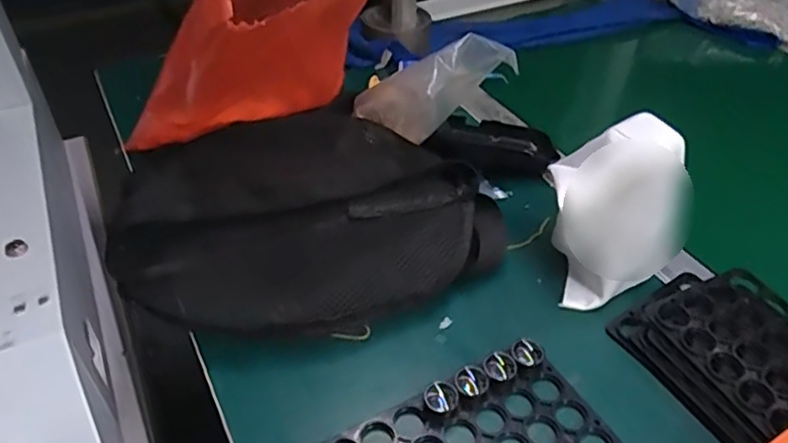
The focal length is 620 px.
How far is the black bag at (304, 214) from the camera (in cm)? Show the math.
Endpoints: (111, 274), (478, 173)
Real size ≈ 31.6 cm
Apparent size = √((478 − 111)² + (274 − 173)²) = 381 px
Depth = focal length × real size / apparent size = 620 × 31.6 / 381 = 51.4 cm
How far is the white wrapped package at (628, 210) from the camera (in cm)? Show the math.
Endpoints: (620, 122), (620, 294)
Real size ≈ 13.0 cm
Apparent size = 294 − 122 = 172 px
Depth = focal length × real size / apparent size = 620 × 13.0 / 172 = 46.9 cm
